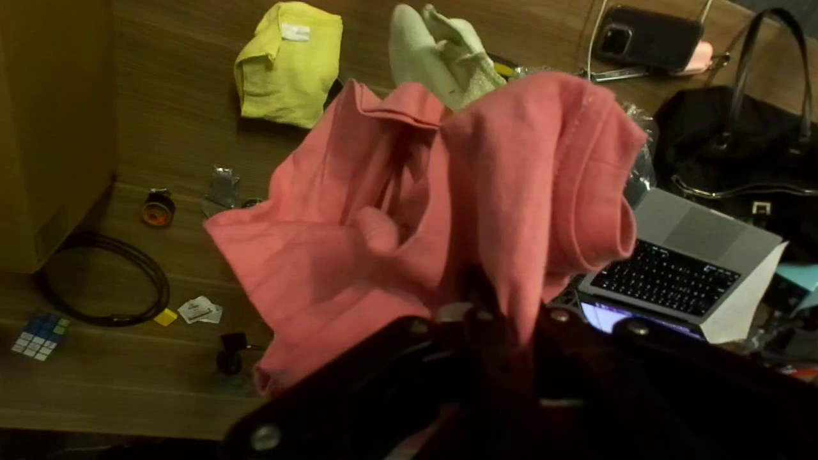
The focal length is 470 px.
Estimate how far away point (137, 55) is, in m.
0.657
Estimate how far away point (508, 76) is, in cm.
72.1
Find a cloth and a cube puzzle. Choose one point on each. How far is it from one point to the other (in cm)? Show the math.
Cloth: at (285, 71), depth: about 62.7 cm
Cube puzzle: at (41, 337), depth: about 84.9 cm
Gap across the image: about 64.5 cm
Depth gap = 84.9 - 62.7 = 22.2 cm
Straight-line distance = sqrt(gap across the image^2 + depth gap^2) = sqrt(64.5^2 + 22.2^2) = 68.2 cm
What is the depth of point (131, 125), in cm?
70.9
